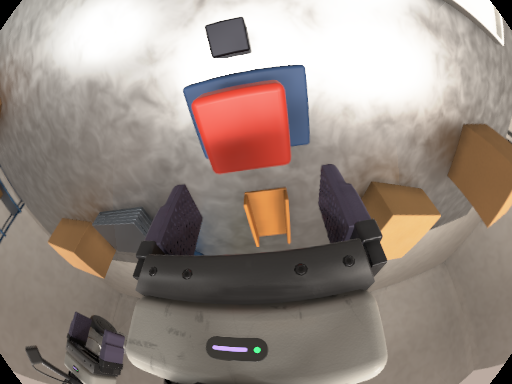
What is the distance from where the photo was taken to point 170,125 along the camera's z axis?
11.30 inches

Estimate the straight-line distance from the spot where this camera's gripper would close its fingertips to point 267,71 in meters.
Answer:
0.182

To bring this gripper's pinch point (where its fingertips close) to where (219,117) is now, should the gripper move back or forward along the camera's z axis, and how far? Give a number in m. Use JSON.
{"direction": "forward", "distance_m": 0.026}

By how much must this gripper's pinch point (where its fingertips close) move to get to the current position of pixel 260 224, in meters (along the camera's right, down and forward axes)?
(0.012, 0.079, 0.320)

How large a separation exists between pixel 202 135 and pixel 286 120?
83mm

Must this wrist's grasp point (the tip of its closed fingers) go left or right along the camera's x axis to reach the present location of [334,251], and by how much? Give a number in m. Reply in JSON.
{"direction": "right", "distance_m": 0.030}

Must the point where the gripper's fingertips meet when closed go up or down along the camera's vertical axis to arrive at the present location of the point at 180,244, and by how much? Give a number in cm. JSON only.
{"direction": "down", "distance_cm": 3.2}

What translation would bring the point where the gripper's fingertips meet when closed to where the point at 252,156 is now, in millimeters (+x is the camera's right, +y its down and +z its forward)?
(-3, -39, 55)

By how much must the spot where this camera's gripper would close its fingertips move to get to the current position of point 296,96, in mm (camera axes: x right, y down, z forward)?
(59, -138, 100)

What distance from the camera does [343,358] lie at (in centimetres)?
3.2

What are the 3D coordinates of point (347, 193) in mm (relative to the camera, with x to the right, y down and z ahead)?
(49, 1, 89)

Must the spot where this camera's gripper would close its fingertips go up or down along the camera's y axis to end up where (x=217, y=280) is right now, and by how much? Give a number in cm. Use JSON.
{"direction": "down", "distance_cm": 3.0}

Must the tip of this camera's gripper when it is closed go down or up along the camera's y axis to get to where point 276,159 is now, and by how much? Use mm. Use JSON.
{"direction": "up", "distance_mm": 36}

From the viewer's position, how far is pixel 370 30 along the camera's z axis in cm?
16.5

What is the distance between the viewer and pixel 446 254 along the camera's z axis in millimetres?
3210

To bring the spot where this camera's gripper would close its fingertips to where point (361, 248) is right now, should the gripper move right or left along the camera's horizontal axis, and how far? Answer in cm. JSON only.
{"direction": "right", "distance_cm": 4.1}

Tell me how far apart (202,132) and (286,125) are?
8.2 centimetres

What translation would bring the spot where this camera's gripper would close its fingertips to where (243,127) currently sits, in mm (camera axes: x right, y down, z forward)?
(-11, -63, 34)

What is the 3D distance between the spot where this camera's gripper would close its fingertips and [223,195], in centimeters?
27.6

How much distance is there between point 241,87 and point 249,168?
0.086 metres
